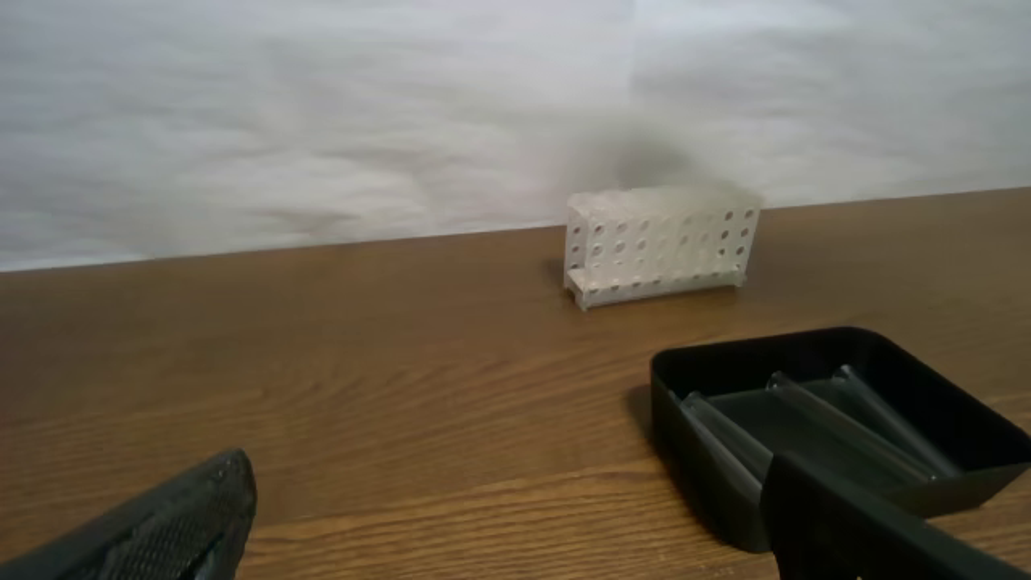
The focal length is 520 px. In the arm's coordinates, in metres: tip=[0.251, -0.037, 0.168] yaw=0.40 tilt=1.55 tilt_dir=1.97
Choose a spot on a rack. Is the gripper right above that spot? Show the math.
Rack: at (661, 242)
Going straight down, the gripper lands: below the picture
Offset right in the picture ≈ 0.119 m
Offset up in the picture ≈ 0.389 m
Picture right, in the arm's axes = (cos(yaw), sin(yaw)) = (cos(0.40), sin(0.40)) = (0.921, 0.389)
Picture up, in the arm's axes = (-sin(yaw), cos(yaw)) = (-0.389, 0.921)
Move = offset right × picture right + offset up × picture up = 0.119 × (0.921, 0.389) + 0.389 × (-0.389, 0.921) = (-0.042, 0.405) m
New position = tip + move = (0.251, -0.037) + (-0.042, 0.405) = (0.209, 0.368) m
Length of the move = √((-0.042)² + 0.405²) = 0.407 m
Lined up (within 0.02 m)? 0.407 ≥ 0.02, so no
